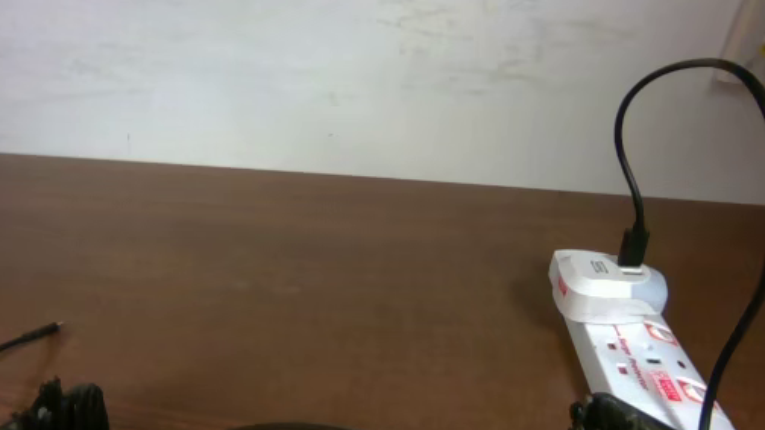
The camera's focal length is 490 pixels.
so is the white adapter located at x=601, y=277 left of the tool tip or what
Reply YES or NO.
NO

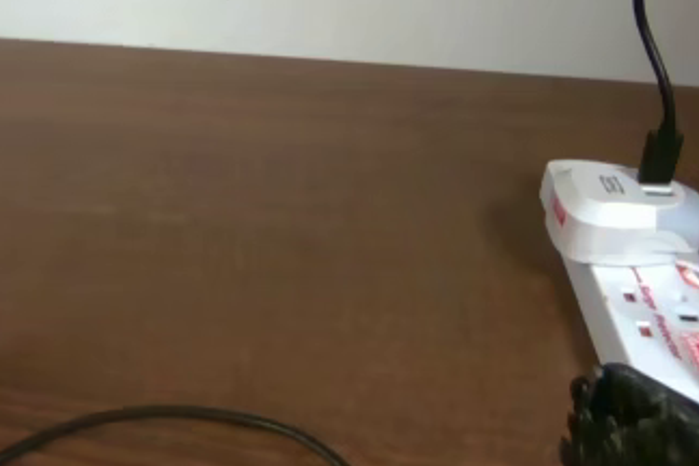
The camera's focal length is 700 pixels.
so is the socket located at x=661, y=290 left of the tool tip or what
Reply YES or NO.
NO

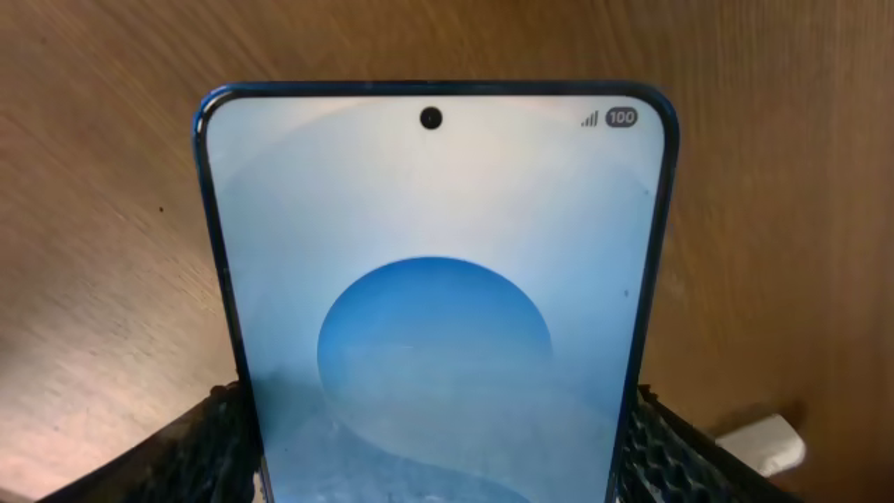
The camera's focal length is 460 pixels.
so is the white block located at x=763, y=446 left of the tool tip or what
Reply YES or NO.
NO

